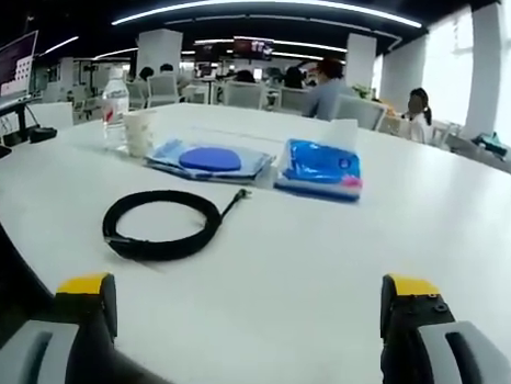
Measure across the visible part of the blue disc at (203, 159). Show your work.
Actual size ≈ 10.5 cm
Endpoints: (179, 159), (239, 159)
Apparent size = 239 − 179 = 60 px
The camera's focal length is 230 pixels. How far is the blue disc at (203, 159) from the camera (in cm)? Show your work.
Distance = focal length × actual size ÷ apparent size = 230 × 10.5 ÷ 60 = 40.2 cm
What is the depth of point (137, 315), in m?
0.133
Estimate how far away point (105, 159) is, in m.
0.406
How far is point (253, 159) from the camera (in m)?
0.402
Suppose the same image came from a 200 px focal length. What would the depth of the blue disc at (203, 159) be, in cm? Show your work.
Distance = focal length × actual size ÷ apparent size = 200 × 10.5 ÷ 60 = 35.0 cm
